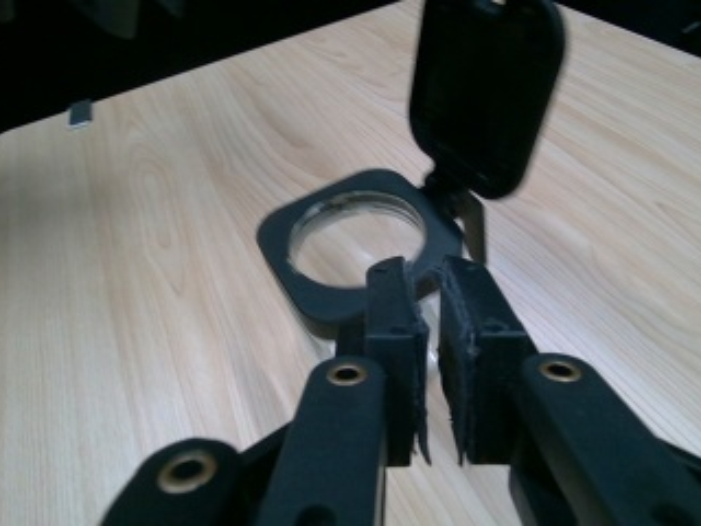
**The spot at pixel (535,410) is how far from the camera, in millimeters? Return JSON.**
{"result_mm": 62}

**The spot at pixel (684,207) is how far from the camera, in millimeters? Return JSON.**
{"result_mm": 292}

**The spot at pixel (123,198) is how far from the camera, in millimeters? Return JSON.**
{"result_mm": 388}

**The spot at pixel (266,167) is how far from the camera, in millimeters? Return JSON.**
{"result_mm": 388}

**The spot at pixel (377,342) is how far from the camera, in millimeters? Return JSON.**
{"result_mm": 77}

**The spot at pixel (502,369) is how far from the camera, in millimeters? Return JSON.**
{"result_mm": 74}

